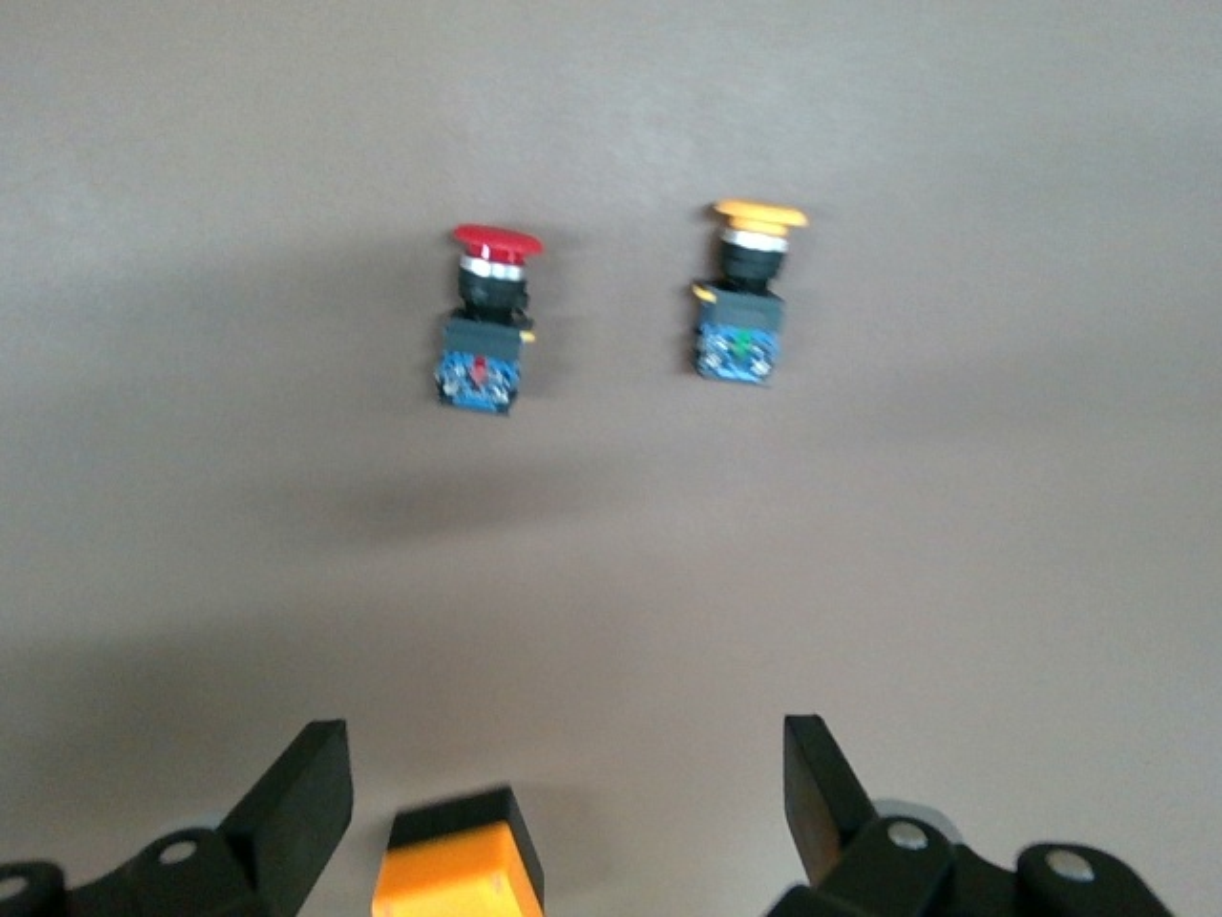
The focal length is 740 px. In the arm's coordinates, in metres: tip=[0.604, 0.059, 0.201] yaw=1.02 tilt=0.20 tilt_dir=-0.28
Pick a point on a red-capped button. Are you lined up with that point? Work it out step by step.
Red-capped button: at (489, 243)
Where the gripper would land: (565, 450)
Gap right in the image ≈ -0.028 m
Gap up in the image ≈ 0.099 m
Image right, in the arm's axes = (cos(yaw), sin(yaw)) = (cos(1.02), sin(1.02)) = (0.523, 0.852)
Image up, in the arm's axes = (-sin(yaw), cos(yaw)) = (-0.852, 0.523)
Move = gap right · image right + gap up · image up = -0.028 · (0.523, 0.852) + 0.099 · (-0.852, 0.523) = (-0.099, 0.028) m
Goal = tip + move = (0.604, 0.059) + (-0.099, 0.028) = (0.505, 0.087) m
Length of the move = √((-0.099)² + 0.028²) = 0.103 m
Lined up (within 0.02 m)? 0.103 ≥ 0.02, so no
